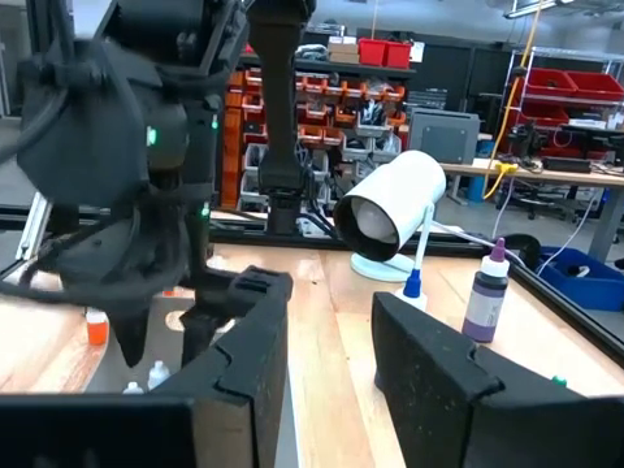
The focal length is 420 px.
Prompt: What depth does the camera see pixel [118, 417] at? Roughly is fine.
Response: 3 centimetres

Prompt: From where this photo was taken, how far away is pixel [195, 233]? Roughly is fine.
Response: 27 centimetres

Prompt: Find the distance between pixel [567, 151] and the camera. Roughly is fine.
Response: 319 centimetres

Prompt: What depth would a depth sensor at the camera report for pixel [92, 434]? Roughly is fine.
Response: 3 centimetres

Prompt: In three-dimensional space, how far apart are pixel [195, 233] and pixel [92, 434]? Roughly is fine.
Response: 24 centimetres

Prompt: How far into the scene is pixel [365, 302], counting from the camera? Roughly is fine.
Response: 53 centimetres

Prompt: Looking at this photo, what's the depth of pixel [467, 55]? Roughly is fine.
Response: 346 centimetres

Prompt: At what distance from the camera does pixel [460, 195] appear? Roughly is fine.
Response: 354 centimetres

